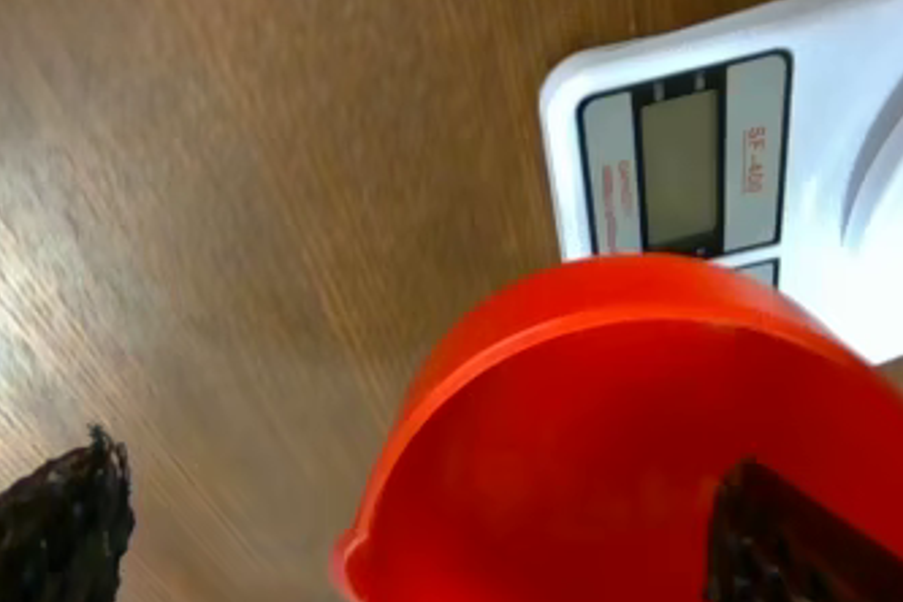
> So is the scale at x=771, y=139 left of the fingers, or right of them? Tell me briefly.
To bring the tool in line with the scale at x=771, y=139, nudge it right.
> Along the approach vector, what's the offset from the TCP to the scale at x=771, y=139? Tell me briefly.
Along the tool axis, the scale at x=771, y=139 sits beyond the tool tip by 14.6 cm.
